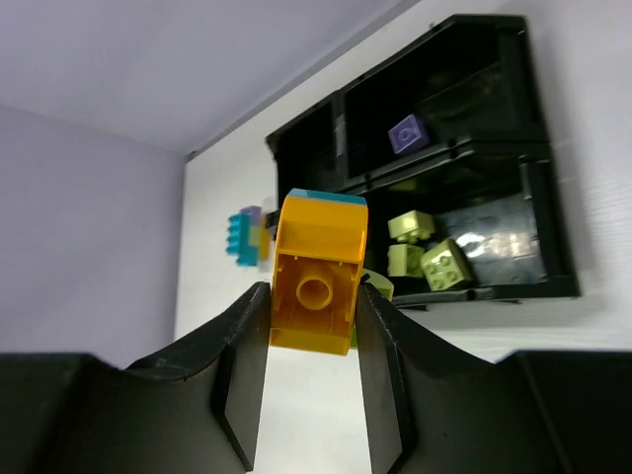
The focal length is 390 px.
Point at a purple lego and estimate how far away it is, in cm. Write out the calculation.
Location: (409, 137)
Edge pixels: (391, 143), (424, 127)
Size in the image = √((424 − 391)² + (143 − 127)²) = 37 px
Physical size ≈ 3.8 cm
Depth = focal length × physical size ÷ size in the image = 390 × 3.8 ÷ 37 = 40.1 cm
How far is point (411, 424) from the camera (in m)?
0.06
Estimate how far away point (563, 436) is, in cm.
3.0
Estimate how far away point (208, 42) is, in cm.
58.9
